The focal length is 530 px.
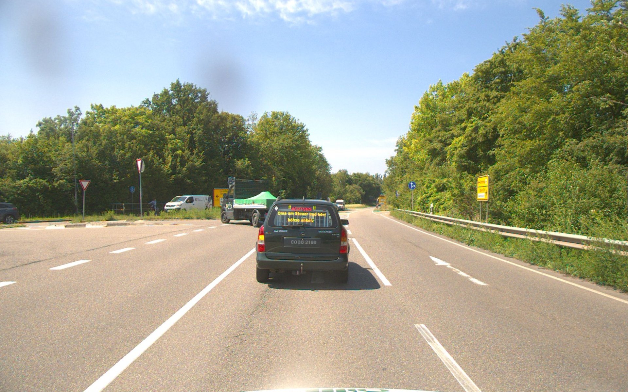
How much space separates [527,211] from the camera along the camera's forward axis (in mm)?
18630

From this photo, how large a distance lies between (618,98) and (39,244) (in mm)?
20894

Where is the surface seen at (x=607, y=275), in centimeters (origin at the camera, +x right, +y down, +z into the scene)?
(532, 146, 974)

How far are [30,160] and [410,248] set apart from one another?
4023 cm

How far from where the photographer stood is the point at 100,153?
50013 mm

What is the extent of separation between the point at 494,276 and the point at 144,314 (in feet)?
22.7

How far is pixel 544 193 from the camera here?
59.0 ft

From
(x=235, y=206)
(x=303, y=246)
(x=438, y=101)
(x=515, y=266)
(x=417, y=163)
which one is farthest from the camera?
(x=417, y=163)

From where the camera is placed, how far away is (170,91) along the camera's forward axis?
219 ft

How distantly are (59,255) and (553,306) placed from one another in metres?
11.1

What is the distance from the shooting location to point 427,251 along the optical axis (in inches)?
603

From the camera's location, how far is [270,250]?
8.75 metres

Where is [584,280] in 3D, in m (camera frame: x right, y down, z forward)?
(5.10, 1.61, 10.17)

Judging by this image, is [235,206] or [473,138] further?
[473,138]

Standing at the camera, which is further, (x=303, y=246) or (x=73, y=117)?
(x=73, y=117)

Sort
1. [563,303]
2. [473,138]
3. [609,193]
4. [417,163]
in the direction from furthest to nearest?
[417,163]
[473,138]
[609,193]
[563,303]

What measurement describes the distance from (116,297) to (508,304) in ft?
18.8

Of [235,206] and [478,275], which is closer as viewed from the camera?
[478,275]

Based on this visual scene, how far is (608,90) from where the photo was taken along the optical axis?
60.7 ft

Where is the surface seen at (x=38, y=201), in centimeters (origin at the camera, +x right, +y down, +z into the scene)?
(-2366, 68, 4454)

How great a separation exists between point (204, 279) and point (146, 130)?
49624 mm

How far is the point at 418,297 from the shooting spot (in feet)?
26.3

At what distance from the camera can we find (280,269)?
8.75 meters
